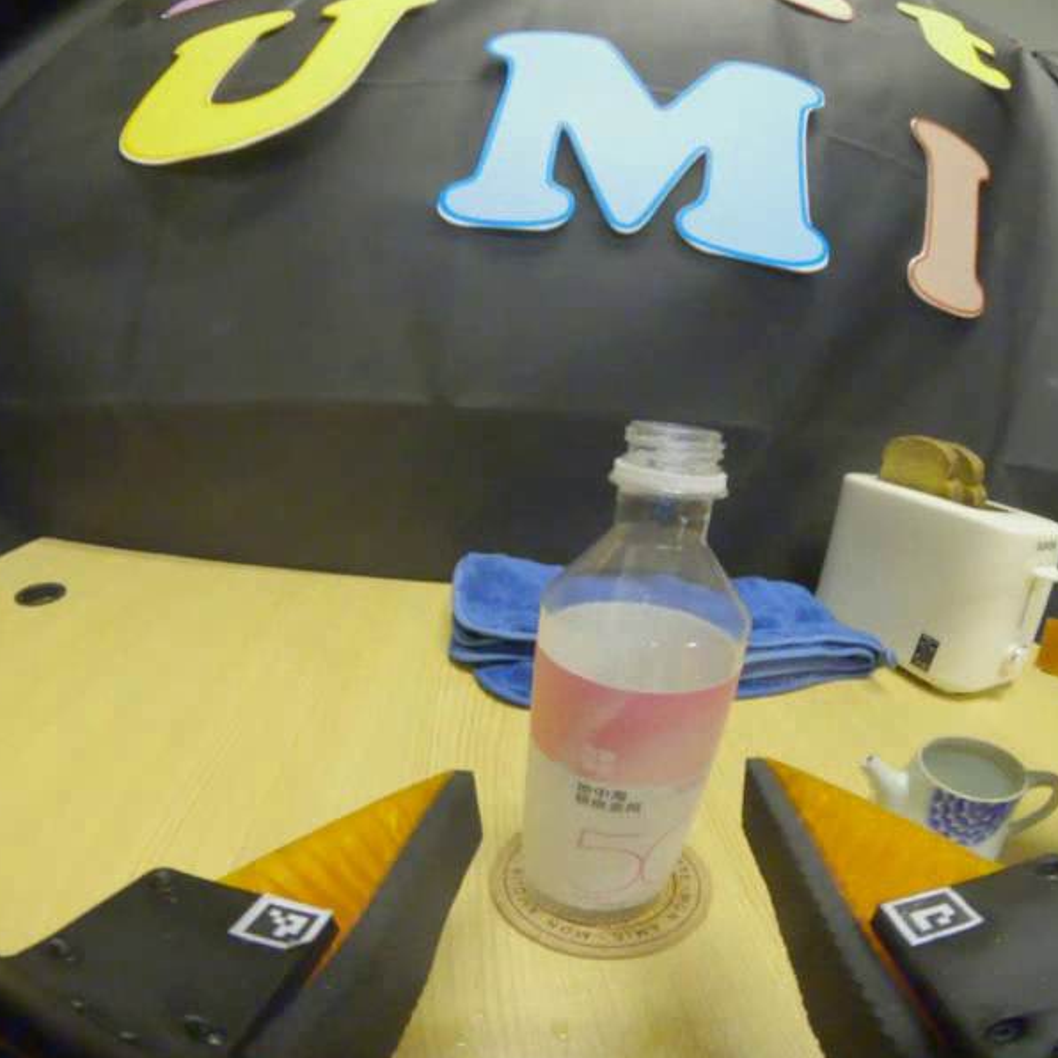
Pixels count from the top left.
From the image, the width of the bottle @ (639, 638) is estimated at 5.5 cm.
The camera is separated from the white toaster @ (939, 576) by 40.0 cm.
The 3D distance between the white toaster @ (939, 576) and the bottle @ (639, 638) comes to 37.6 cm.
